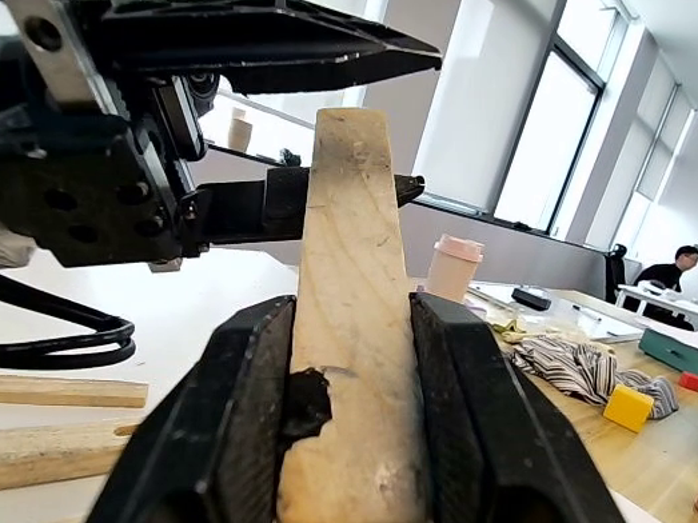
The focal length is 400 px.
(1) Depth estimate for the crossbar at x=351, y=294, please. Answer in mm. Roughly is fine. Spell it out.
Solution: one hundred millimetres
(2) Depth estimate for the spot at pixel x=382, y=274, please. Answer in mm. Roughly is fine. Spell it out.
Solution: one hundred seven millimetres
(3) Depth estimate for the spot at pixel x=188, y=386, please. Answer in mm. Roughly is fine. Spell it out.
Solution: sixty millimetres
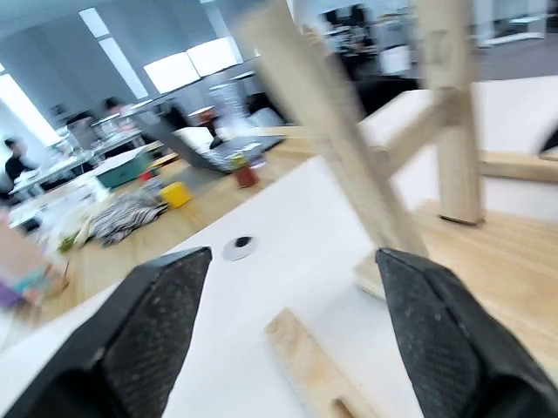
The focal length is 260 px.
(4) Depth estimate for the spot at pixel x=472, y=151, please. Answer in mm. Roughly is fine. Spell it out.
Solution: two hundred nineteen millimetres
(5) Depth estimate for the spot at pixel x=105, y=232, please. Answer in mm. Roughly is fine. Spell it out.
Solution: five hundred ninety-four millimetres
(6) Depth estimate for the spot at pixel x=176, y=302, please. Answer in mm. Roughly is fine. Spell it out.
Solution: seventy-two millimetres
